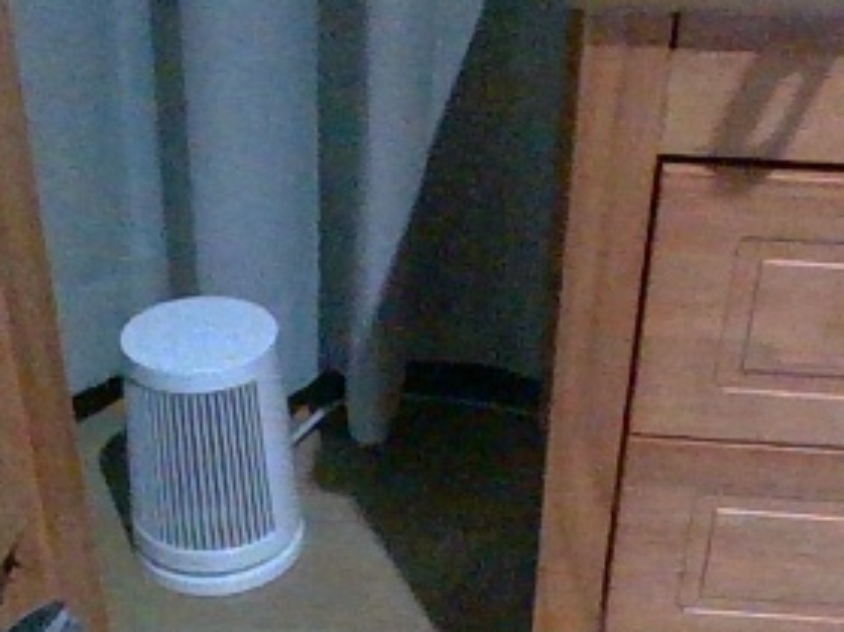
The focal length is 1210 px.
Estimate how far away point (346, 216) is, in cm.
98.4
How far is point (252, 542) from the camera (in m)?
0.920
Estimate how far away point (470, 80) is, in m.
0.925
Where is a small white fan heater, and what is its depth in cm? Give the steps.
Location: (210, 470)
Edge pixels: (187, 297), (227, 594)
Span in pixels = √((227 - 187)² + (594 - 297)²) = 300 px
Real span ≈ 22.7 cm
Distance from the camera = focal length × real span / span in pixels = 1210 × 22.7 / 300 = 91.6 cm
